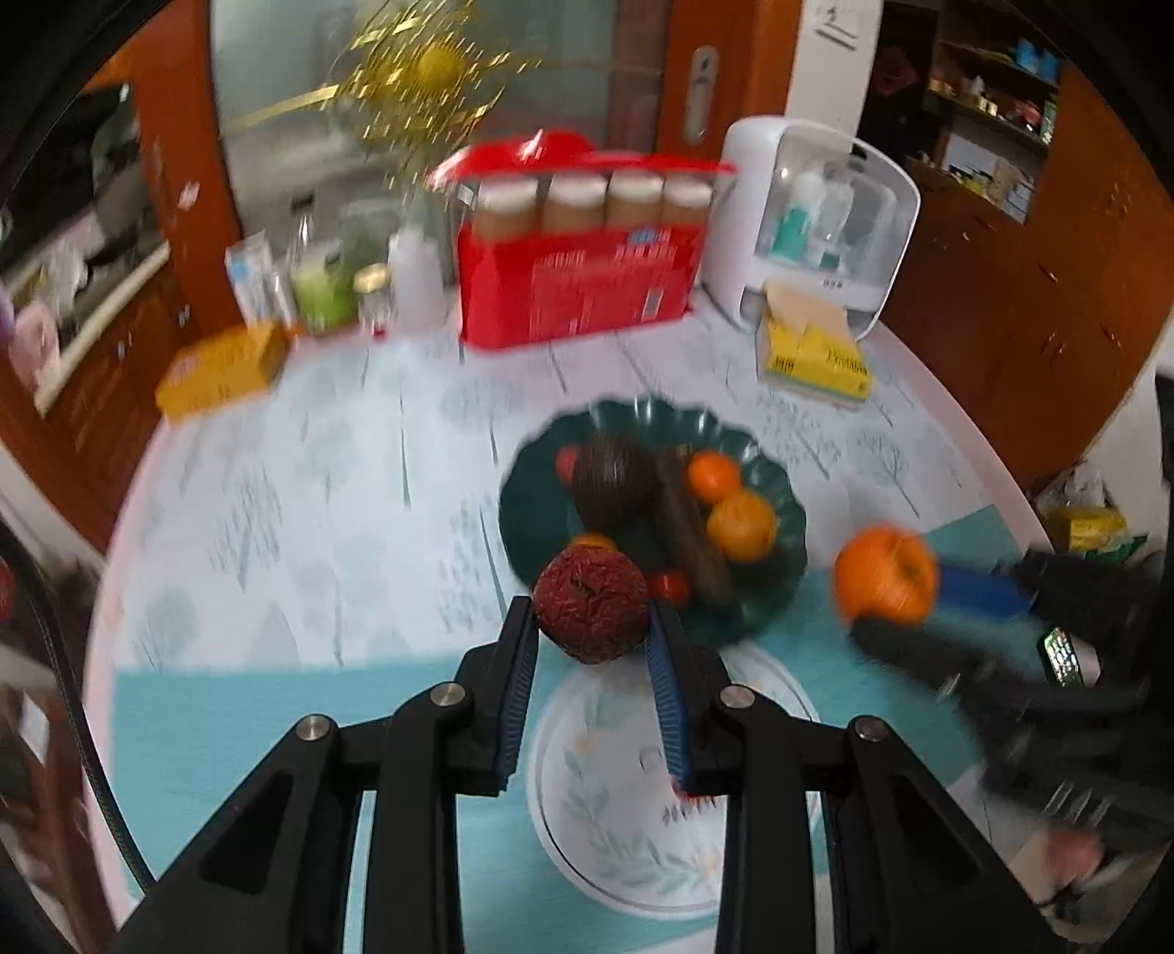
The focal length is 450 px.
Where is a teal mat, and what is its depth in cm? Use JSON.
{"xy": [232, 722], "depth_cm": 22.4}
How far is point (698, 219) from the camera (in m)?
0.406
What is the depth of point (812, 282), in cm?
44.9
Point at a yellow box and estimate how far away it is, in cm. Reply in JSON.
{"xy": [221, 368], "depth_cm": 38.9}
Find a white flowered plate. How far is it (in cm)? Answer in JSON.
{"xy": [624, 852], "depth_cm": 20.9}
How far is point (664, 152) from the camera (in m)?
0.488
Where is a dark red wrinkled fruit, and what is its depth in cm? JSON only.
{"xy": [591, 602], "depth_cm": 10.9}
